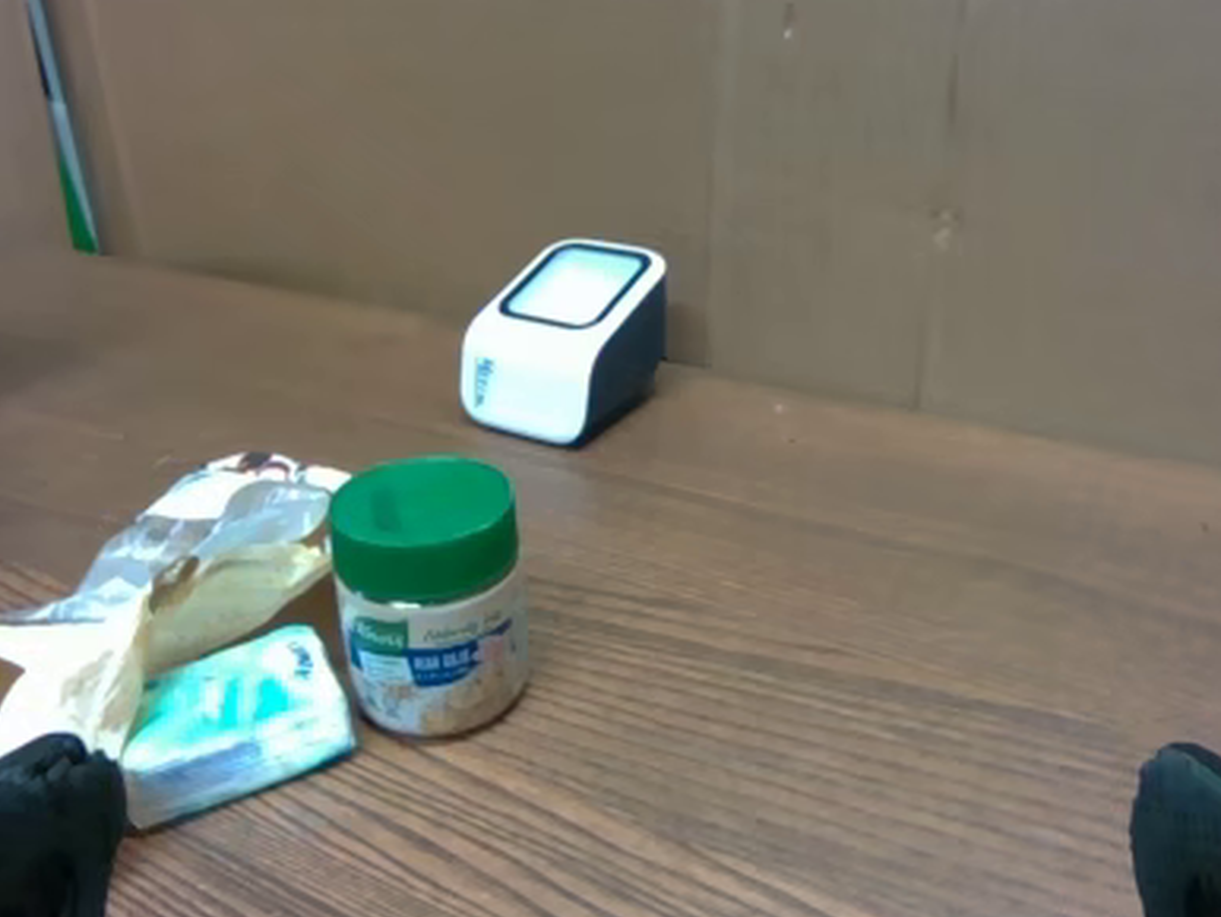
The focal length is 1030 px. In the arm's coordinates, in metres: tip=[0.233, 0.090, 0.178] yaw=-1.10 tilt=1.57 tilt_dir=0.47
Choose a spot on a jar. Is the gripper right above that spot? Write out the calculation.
Jar: at (425, 602)
Going straight down, the gripper lands: below the picture
Offset right in the picture ≈ -0.075 m
Offset up in the picture ≈ 0.217 m
Picture right, in the arm's axes = (cos(yaw), sin(yaw)) = (cos(-1.10), sin(-1.10)) = (0.454, -0.891)
Picture up, in the arm's axes = (-sin(yaw), cos(yaw)) = (0.891, 0.454)
Move = offset right · picture right + offset up · picture up = -0.075 · (0.454, -0.891) + 0.217 · (0.891, 0.454) = (0.159, 0.165) m
New position = tip + move = (0.233, 0.090) + (0.159, 0.165) = (0.392, 0.255) m
Length of the move = √(0.159² + 0.165²) = 0.229 m
Lined up (within 0.02 m)? 0.229 ≥ 0.02, so no
